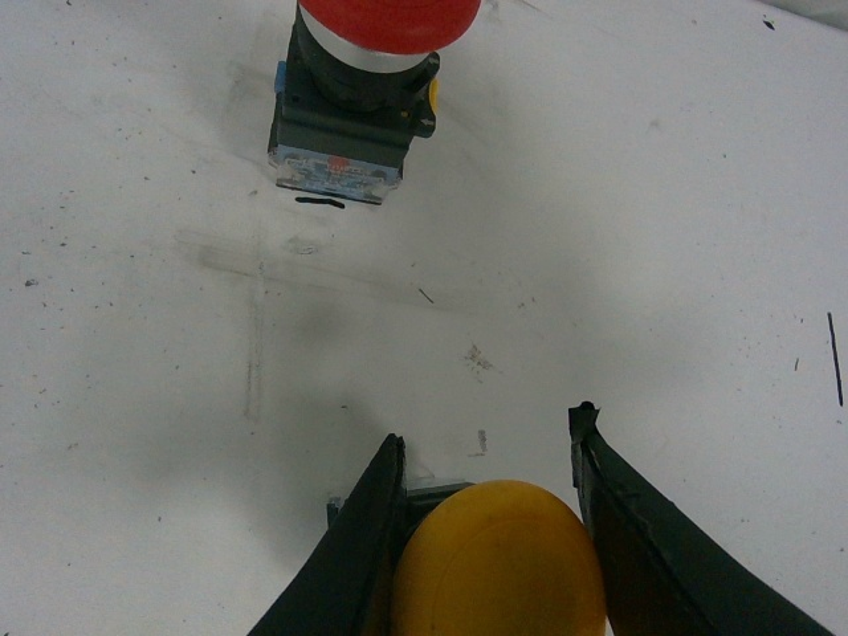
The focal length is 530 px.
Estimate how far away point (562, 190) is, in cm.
18.4
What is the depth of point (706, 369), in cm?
18.7
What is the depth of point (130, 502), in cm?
12.8
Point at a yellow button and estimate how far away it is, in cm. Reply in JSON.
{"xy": [501, 562], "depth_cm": 7.5}
